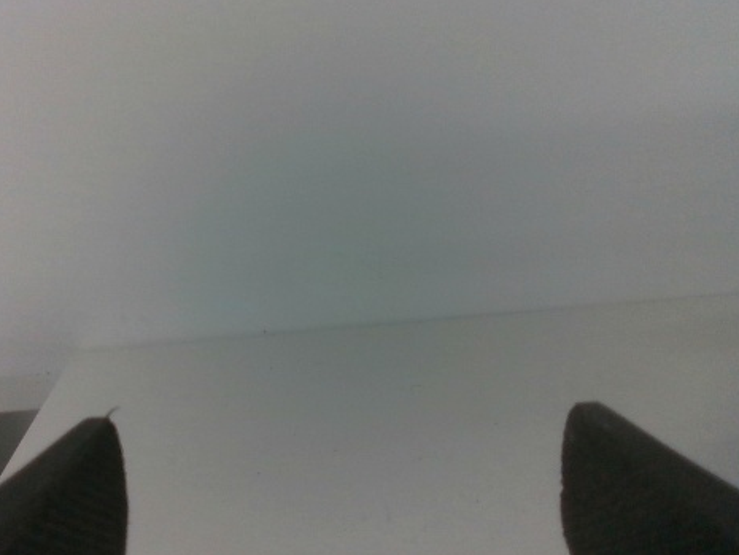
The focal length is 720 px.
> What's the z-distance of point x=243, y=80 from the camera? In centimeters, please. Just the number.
57.5
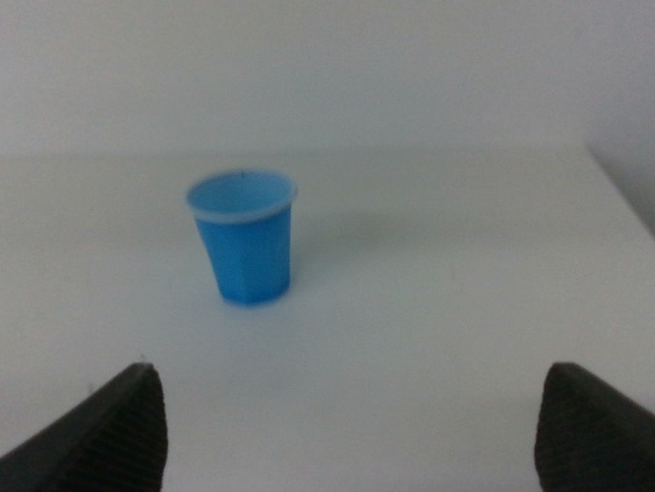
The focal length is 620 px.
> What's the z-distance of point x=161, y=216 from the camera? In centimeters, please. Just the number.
53.0
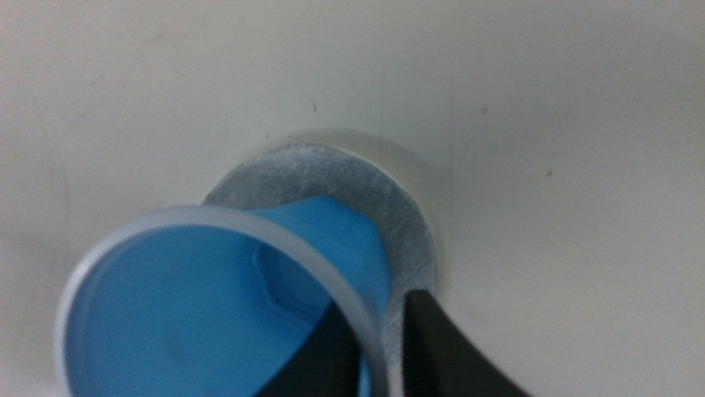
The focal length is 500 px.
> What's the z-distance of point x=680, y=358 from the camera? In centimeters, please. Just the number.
16.3
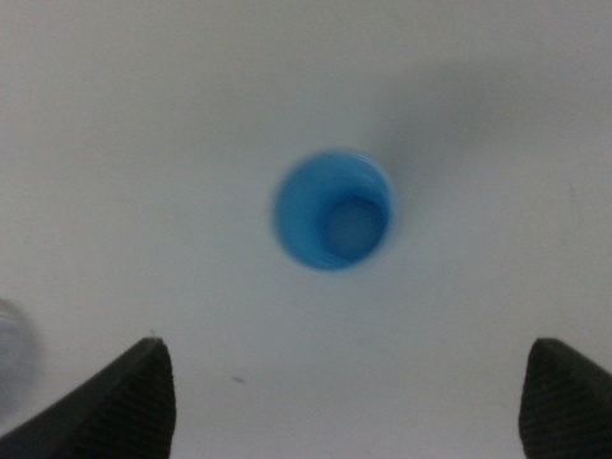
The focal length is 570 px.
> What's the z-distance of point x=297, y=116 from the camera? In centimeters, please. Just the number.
41.3
